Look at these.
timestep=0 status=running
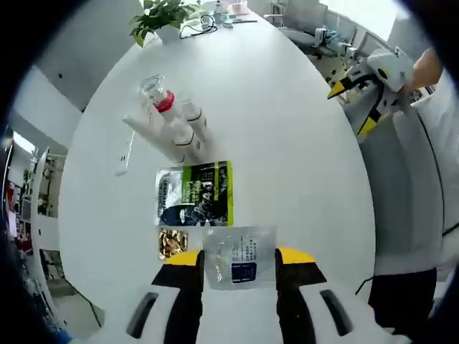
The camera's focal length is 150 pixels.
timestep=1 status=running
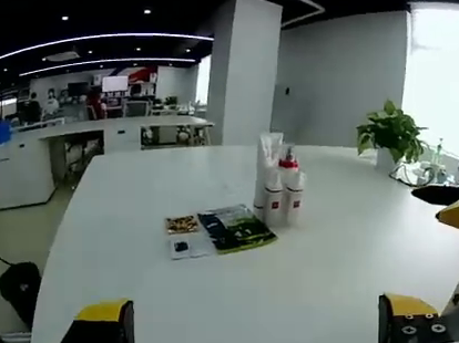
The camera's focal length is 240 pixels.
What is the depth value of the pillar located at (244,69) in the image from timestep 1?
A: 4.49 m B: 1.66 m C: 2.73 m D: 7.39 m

C

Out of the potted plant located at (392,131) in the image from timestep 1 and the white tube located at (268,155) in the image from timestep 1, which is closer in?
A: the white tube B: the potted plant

A

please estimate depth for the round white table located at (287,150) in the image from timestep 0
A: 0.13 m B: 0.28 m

B

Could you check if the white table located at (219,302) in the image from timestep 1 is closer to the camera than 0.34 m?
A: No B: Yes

B

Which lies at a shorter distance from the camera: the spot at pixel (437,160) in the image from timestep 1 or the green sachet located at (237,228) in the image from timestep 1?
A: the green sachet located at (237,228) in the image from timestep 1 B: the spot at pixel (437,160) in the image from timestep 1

A

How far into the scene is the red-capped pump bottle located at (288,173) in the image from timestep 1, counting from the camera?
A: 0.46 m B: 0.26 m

A

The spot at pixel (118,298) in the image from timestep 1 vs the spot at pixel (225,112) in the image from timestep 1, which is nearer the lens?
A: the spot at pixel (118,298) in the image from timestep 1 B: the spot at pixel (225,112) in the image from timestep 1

A

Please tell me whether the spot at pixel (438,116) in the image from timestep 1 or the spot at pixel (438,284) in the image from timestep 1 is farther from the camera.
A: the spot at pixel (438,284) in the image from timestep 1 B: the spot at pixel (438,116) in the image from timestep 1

B

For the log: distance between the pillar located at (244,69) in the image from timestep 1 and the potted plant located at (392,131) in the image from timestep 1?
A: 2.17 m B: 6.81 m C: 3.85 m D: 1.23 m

A

